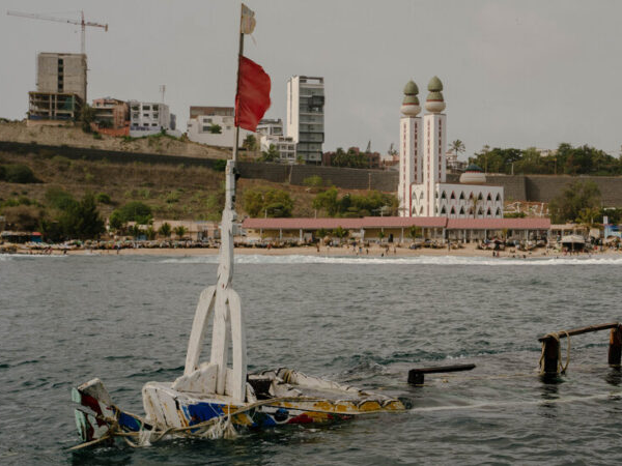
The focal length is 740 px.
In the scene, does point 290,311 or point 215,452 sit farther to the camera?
point 290,311

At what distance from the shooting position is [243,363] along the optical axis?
12857mm

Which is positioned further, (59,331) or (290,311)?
(290,311)

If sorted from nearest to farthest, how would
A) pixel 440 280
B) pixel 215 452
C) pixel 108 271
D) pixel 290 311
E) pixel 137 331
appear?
pixel 215 452 < pixel 137 331 < pixel 290 311 < pixel 440 280 < pixel 108 271

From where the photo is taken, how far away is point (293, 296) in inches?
1658

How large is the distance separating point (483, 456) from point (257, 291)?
3407cm

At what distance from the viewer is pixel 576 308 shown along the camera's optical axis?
34.8 m

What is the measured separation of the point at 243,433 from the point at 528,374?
28.3ft

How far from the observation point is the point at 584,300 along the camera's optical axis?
38293 millimetres

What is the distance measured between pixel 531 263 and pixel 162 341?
54.0 meters

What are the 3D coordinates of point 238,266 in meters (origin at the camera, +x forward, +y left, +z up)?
(72.11, 6.87, -3.24)

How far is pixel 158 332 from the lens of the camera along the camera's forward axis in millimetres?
27924

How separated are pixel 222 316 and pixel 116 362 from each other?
10037mm

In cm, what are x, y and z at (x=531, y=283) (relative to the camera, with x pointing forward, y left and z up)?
(4990, -1503, -344)

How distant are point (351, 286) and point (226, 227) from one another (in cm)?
3641

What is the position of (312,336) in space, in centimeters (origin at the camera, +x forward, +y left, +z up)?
(2680, -6, -371)

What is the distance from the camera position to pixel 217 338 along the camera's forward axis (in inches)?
516

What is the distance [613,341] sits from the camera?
19.2 meters

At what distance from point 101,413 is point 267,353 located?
10.4 meters

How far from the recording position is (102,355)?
23.0m

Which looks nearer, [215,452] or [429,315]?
[215,452]

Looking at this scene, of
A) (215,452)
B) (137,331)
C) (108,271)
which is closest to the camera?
(215,452)

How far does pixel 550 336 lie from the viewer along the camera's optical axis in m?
17.9
